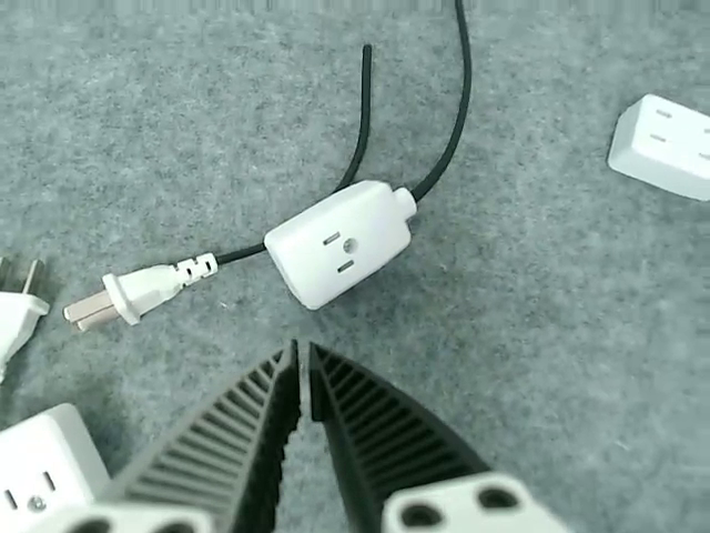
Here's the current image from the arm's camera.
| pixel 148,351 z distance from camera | 18.7 cm. |
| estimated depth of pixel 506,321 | 20.2 cm. |
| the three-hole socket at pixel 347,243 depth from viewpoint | 18.4 cm. |
